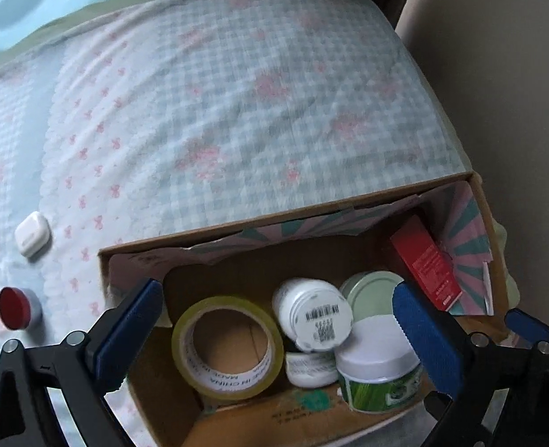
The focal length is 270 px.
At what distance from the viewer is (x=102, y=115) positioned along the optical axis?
1.024 ft

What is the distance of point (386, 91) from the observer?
0.366 m

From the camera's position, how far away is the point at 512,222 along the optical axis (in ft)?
1.255

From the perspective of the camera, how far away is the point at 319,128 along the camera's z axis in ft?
1.105

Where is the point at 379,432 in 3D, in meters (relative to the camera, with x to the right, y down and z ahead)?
(0.129, 0.263, 0.248)

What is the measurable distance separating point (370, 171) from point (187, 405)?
0.343 meters

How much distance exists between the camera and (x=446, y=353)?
6.6 centimetres

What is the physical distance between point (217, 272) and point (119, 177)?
170 mm

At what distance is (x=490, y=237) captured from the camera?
0.211 m

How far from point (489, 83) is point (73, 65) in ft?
2.552

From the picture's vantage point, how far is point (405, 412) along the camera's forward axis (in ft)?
0.545

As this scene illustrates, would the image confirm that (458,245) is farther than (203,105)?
No

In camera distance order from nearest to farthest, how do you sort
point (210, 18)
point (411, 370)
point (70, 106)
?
point (411, 370) → point (70, 106) → point (210, 18)

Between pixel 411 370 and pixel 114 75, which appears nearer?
pixel 411 370

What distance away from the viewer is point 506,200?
15.35 inches

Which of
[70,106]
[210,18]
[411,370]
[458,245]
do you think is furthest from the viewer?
[210,18]

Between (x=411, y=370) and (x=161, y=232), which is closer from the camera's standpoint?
(x=411, y=370)

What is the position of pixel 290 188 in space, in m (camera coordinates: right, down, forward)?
(0.018, -0.040, 0.313)

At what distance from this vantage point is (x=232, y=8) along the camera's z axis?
382 millimetres

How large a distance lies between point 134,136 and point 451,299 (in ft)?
1.433

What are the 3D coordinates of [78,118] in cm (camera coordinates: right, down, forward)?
(-29.4, -15.1, 30.8)

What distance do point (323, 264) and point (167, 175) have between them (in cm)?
20.6

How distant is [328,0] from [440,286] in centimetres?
54.8
